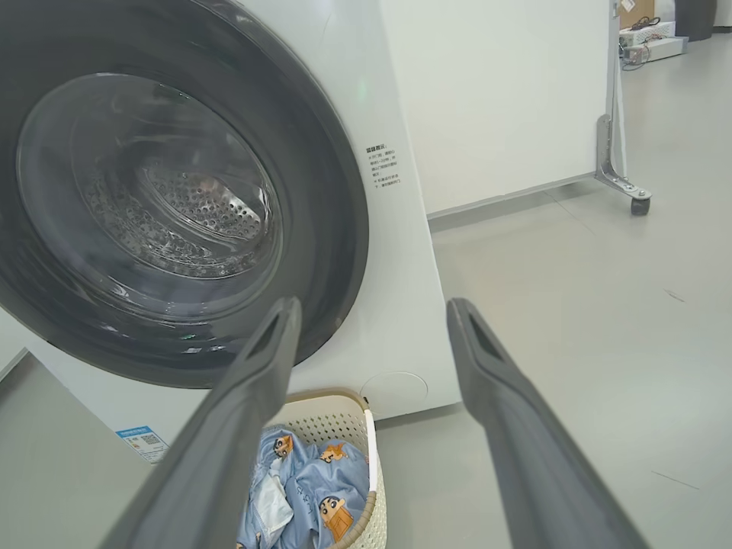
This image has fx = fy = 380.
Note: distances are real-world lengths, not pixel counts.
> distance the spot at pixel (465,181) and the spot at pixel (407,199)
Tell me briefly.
About 28 inches, straight-line.
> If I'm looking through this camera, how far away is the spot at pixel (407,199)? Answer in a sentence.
Its depth is about 17 inches.
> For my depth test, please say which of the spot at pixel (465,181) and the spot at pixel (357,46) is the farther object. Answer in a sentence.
That would be the spot at pixel (465,181).
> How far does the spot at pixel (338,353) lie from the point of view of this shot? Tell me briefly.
20 inches, roughly.
